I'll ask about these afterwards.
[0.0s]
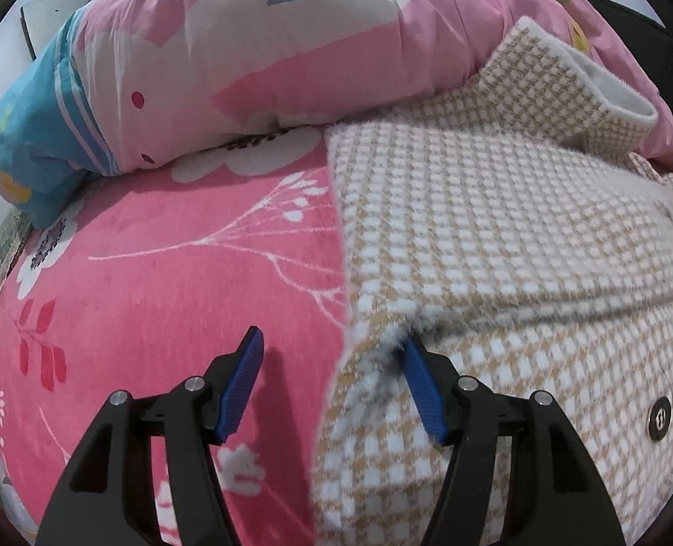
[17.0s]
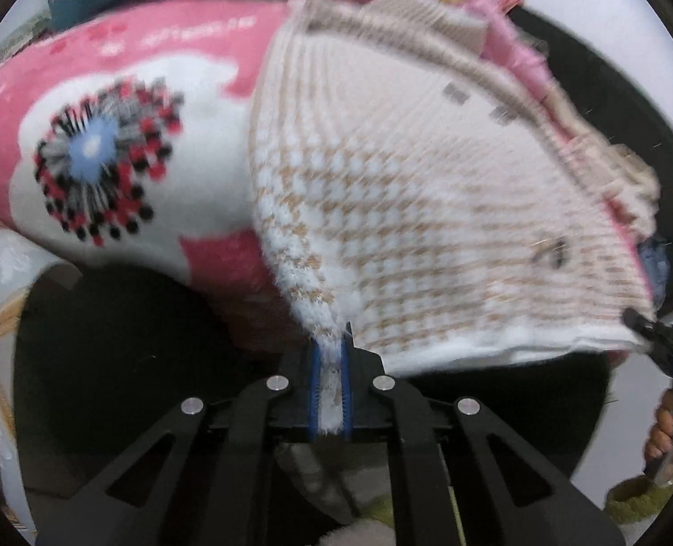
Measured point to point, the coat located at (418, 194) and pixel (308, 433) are 14.6 cm apart.
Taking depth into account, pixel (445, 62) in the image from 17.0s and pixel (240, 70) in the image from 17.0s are 25.8 cm apart.
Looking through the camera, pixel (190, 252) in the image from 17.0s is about 16.3 cm away.
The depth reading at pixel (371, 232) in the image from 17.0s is 14.9 cm.
